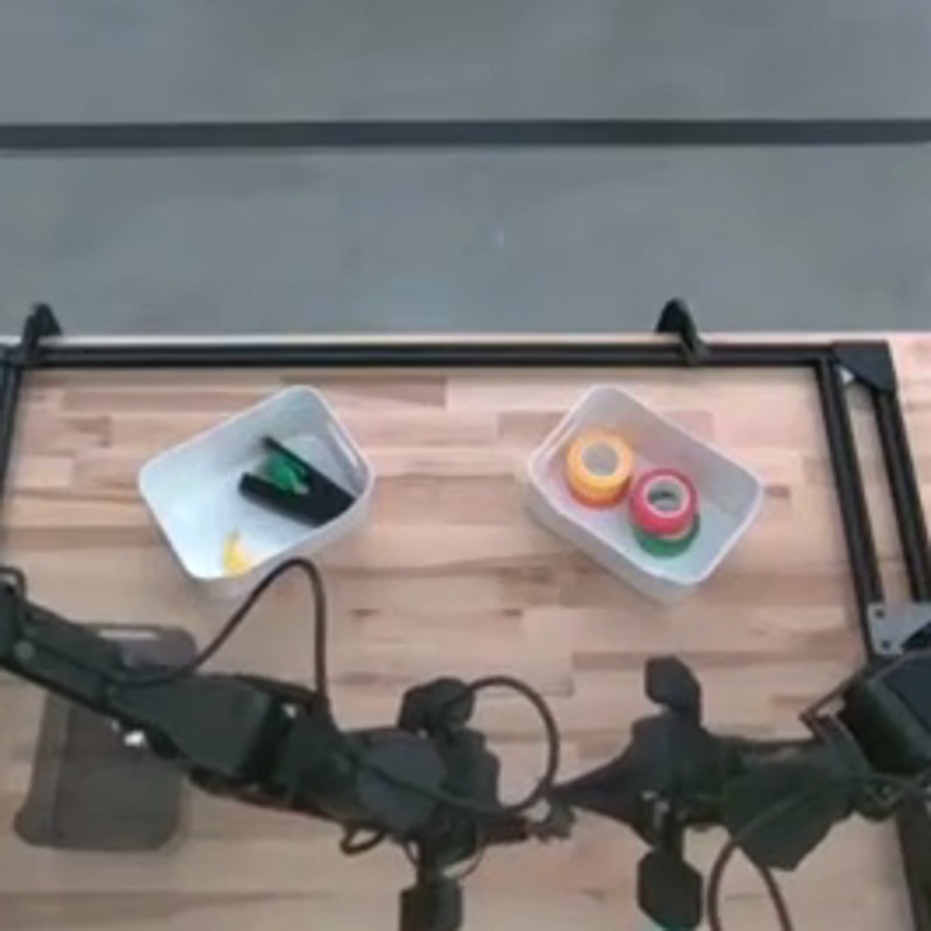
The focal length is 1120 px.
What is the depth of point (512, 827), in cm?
81.4
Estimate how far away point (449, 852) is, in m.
0.767
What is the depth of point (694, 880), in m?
0.768
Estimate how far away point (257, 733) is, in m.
0.727
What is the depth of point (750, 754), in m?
0.759
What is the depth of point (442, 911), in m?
0.731
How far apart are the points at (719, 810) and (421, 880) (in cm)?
20.8
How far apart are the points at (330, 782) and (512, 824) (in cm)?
20.9
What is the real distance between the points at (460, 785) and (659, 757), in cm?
13.2
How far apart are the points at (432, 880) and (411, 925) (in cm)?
3.3
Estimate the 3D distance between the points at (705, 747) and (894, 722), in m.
0.121
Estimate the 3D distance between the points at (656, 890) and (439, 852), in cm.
14.7
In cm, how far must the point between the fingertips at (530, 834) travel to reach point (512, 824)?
1.9
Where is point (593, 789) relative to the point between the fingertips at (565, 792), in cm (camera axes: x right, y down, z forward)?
1.9, -0.5, -1.0
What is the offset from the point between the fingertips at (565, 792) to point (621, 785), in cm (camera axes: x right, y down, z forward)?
3.9, -0.9, -1.6
